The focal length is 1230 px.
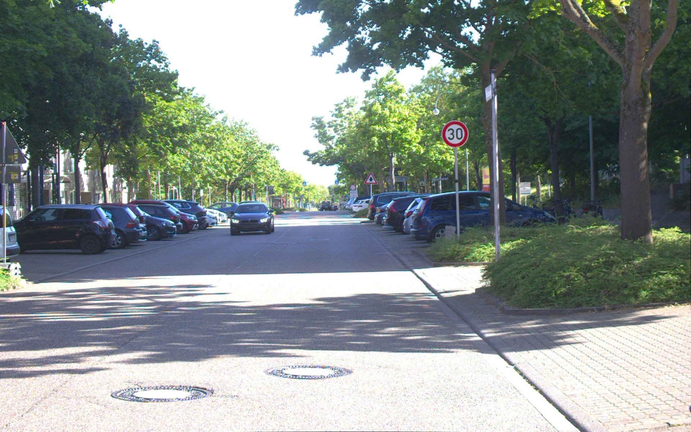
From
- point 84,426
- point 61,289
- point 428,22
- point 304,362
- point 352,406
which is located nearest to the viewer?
point 84,426

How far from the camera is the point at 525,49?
28637 millimetres

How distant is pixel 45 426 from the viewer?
8.41 meters

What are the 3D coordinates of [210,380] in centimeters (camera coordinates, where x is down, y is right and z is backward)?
(142, -112, -1043)

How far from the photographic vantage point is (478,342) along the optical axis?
13500mm

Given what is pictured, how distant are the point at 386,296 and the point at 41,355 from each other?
26.9 feet

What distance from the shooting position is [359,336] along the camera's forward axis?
45.8 feet

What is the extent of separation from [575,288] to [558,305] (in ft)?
0.98

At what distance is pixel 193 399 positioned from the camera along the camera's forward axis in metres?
9.58

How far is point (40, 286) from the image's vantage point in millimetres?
23578

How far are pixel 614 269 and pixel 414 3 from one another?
16.3m

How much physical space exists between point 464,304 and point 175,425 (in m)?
9.54

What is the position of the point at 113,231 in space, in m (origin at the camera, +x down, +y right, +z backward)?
(0.60, -6.87, -36.95)

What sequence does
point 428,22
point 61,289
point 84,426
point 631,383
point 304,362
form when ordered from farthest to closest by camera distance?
point 428,22, point 61,289, point 304,362, point 631,383, point 84,426

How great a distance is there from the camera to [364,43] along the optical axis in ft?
99.5

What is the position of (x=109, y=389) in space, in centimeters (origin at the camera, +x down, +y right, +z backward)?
(141, -187, -987)

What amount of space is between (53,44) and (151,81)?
3730 cm

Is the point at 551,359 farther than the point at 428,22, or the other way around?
the point at 428,22

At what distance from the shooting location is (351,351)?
12560 millimetres

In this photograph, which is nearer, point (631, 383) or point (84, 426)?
point (84, 426)

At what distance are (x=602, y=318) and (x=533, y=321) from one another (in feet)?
2.63

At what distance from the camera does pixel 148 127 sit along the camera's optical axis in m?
65.1

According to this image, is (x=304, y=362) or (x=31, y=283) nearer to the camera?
(x=304, y=362)
